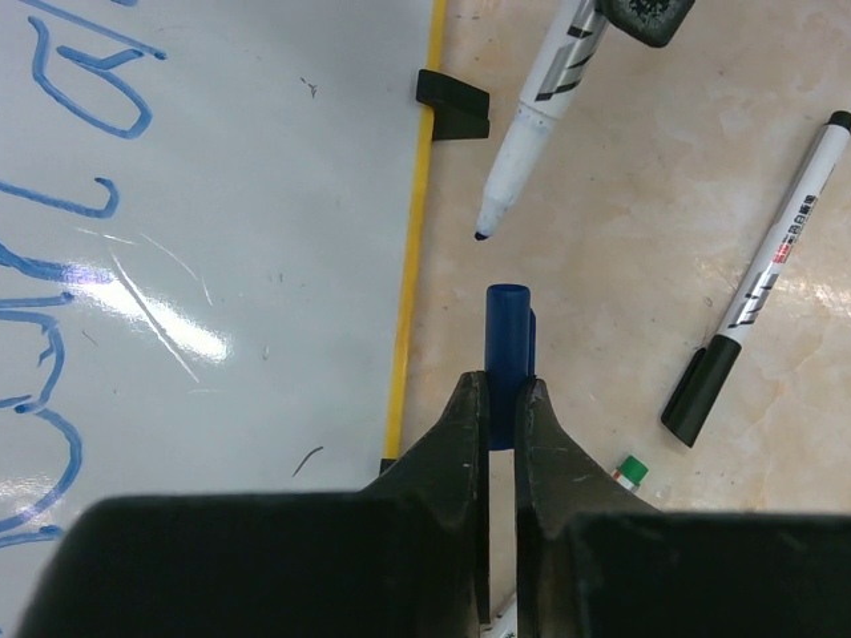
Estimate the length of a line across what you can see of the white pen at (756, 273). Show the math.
True span ~ 14.0 cm
Edges: (674, 435), (840, 111)
Span in pixels = sqrt((840 - 674)**2 + (435 - 111)**2) = 364 px
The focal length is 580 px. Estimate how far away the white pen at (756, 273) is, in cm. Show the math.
Distance from the camera = focal length * true span / span in pixels = 580 * 14.0 / 364 = 22.3 cm
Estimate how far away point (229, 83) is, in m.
0.190
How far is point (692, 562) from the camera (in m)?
0.032
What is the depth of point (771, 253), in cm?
21.2
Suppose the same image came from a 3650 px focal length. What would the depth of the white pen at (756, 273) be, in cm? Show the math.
Distance from the camera = focal length * true span / span in pixels = 3650 * 14.0 / 364 = 140.4 cm
